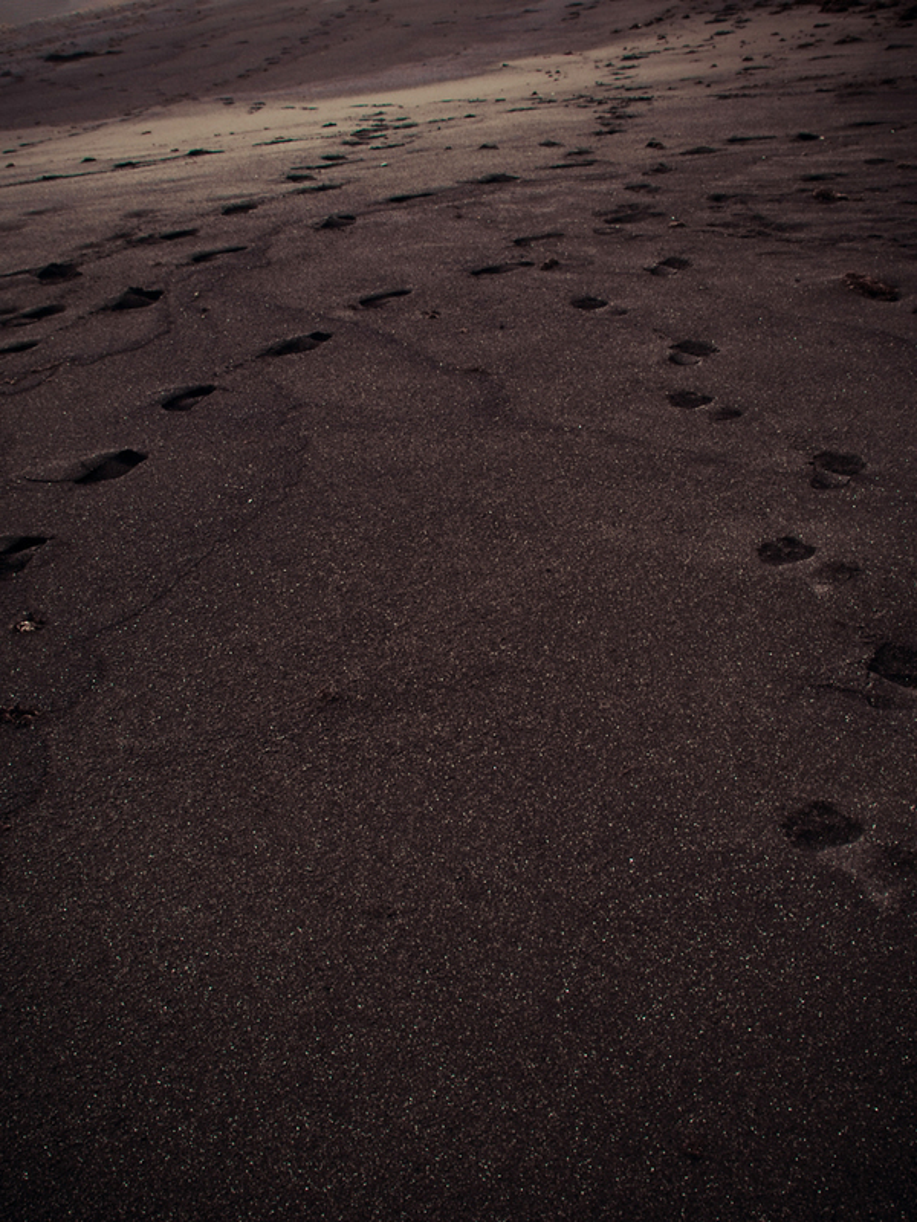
The distance between the lens and the footprint in sand @ 93,469 is 2.35 metres.
